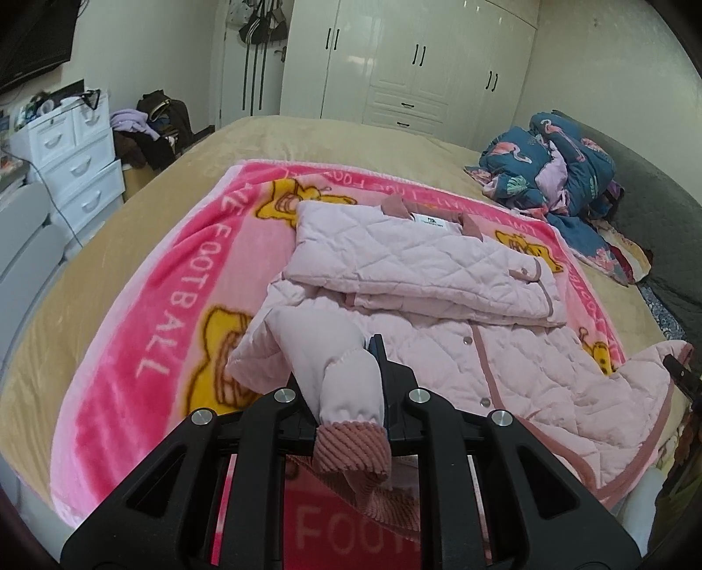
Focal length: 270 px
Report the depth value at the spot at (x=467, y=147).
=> 2.45 metres
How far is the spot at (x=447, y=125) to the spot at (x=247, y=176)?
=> 2.47 metres
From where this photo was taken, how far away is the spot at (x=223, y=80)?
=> 2.25 metres
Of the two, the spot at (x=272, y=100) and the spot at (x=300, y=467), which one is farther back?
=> the spot at (x=272, y=100)
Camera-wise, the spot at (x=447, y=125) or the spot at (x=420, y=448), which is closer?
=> the spot at (x=420, y=448)
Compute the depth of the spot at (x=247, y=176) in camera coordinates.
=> 0.62 metres
